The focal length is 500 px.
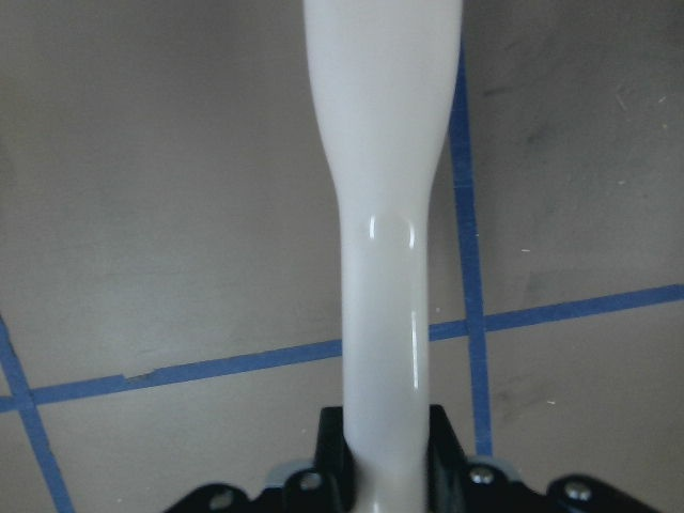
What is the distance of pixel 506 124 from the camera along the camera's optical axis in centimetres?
24.0

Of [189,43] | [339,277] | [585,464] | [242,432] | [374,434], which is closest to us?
[374,434]

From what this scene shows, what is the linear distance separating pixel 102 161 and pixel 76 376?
11.4cm

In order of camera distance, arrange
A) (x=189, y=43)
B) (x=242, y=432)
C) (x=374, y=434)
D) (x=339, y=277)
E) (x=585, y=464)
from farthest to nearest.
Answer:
(x=585, y=464)
(x=242, y=432)
(x=339, y=277)
(x=189, y=43)
(x=374, y=434)

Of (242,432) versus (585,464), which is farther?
(585,464)

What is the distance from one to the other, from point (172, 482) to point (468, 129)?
25.0 cm

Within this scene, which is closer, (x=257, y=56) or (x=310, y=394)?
(x=257, y=56)

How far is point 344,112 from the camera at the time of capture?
0.407ft

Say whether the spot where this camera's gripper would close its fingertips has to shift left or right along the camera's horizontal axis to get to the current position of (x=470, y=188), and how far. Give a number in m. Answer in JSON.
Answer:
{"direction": "right", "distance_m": 0.051}

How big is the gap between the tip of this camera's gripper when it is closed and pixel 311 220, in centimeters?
11.8

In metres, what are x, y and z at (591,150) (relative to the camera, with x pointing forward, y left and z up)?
(0.247, -0.123, 0.054)

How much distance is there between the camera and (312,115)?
23.1 centimetres

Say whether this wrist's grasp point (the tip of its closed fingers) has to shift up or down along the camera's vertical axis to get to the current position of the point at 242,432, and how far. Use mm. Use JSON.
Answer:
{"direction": "down", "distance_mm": 39}

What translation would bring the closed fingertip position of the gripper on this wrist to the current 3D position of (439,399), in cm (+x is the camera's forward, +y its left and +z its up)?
(12.0, -4.2, -2.2)

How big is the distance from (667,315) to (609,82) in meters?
0.134

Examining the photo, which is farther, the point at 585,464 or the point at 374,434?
the point at 585,464

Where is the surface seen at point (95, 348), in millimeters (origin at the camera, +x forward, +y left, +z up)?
(255, 128, -47)

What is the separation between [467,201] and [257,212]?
0.344 ft

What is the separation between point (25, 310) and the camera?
9.71 inches

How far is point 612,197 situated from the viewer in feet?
0.835

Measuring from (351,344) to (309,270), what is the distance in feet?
0.402

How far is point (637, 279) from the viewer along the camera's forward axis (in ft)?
0.882

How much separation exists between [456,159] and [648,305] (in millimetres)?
139

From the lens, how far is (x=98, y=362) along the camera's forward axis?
25.8 centimetres

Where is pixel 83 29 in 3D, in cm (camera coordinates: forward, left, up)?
(21.3, 11.2, 9.9)

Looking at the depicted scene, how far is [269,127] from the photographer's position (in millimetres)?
231

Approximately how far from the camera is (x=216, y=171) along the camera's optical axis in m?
0.235
